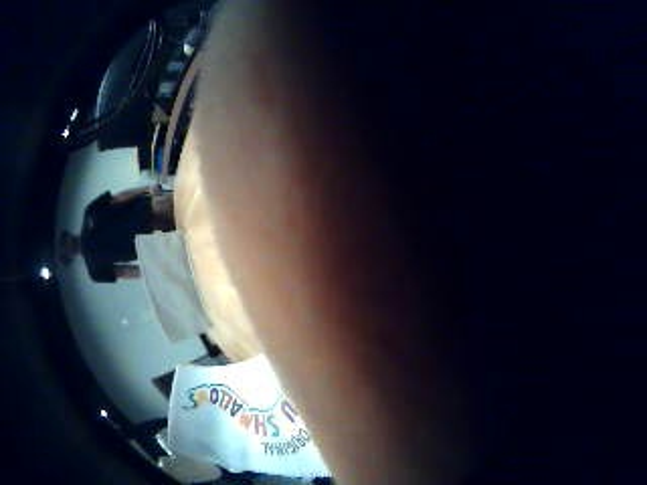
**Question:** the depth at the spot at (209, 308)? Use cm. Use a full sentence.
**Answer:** Looking through the camera, the spot at (209, 308) is about 32.5 cm away.

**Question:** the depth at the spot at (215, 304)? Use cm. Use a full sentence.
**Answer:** Looking through the camera, the spot at (215, 304) is about 25.7 cm away.

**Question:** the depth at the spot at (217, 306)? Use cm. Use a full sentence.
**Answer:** Looking through the camera, the spot at (217, 306) is about 24.6 cm away.

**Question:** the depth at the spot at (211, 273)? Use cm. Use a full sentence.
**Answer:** Looking through the camera, the spot at (211, 273) is about 21.5 cm away.

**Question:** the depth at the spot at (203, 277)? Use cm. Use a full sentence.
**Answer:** Looking through the camera, the spot at (203, 277) is about 27.4 cm away.

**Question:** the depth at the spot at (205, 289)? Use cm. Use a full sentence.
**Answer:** Looking through the camera, the spot at (205, 289) is about 29.5 cm away.

